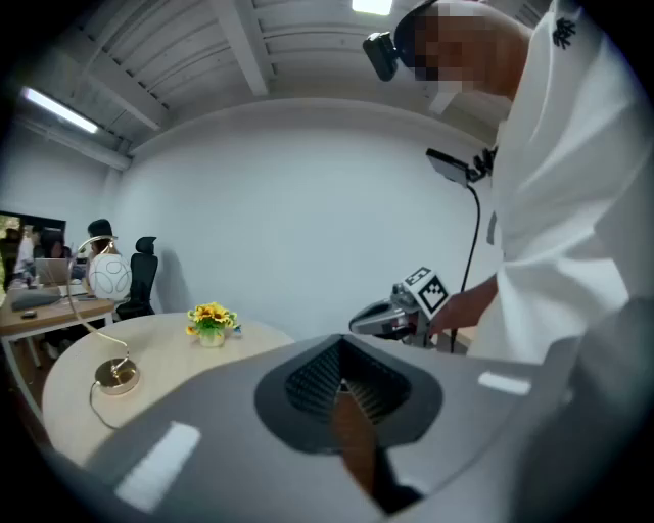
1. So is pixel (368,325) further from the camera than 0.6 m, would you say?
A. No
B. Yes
A
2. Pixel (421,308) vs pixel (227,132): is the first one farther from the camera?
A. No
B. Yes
A
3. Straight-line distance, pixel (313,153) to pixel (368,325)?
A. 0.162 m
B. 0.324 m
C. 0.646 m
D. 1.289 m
D
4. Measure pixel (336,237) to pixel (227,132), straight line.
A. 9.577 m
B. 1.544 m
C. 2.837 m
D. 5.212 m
B
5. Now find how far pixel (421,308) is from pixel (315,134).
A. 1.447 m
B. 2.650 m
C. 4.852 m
A
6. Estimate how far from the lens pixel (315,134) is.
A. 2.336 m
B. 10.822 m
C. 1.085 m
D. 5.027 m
C
